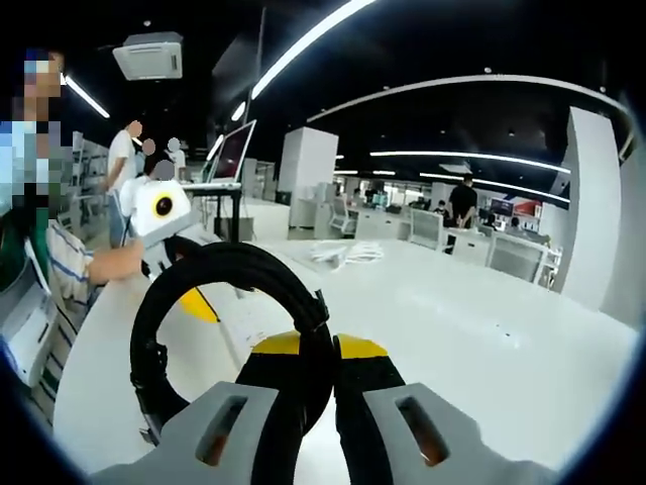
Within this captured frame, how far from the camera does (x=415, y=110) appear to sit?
2924mm

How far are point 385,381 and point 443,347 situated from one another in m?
0.259

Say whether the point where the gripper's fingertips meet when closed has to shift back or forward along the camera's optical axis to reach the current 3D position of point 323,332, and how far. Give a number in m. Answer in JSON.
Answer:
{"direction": "back", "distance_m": 0.030}

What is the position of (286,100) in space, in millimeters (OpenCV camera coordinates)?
(-672, -2727, 3449)

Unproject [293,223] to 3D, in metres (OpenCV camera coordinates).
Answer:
(-0.612, -0.393, 4.689)

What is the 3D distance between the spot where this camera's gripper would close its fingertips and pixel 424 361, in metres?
0.186

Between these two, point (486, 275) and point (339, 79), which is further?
point (339, 79)

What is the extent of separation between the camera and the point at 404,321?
1.044 ft

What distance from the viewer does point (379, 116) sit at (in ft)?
11.639

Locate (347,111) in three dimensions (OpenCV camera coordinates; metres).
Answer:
(0.528, -2.561, 3.637)

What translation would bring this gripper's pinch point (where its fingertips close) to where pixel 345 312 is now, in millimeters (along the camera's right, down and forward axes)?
(29, 61, 209)

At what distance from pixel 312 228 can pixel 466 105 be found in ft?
12.902

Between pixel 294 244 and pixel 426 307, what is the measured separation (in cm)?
47.6

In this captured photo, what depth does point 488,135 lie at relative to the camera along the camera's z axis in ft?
8.615

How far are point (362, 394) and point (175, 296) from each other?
9.1cm

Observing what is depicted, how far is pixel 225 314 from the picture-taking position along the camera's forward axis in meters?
0.274

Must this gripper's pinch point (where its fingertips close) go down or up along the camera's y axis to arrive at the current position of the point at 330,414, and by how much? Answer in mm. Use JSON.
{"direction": "down", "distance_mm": 97}

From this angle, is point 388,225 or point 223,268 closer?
point 223,268

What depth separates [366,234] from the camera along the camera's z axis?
9.878 ft

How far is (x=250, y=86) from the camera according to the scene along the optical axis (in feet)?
1.865

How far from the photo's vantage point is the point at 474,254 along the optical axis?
5.768ft

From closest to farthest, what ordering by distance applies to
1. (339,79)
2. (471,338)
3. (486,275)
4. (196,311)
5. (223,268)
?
(223,268) → (196,311) → (471,338) → (486,275) → (339,79)

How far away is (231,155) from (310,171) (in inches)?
161.40

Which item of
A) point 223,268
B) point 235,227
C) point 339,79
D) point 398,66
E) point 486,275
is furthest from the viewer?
point 339,79

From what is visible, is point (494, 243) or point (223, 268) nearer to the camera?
point (223, 268)

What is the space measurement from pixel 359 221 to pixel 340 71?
2301 mm

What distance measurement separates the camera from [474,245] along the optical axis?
69.73 inches
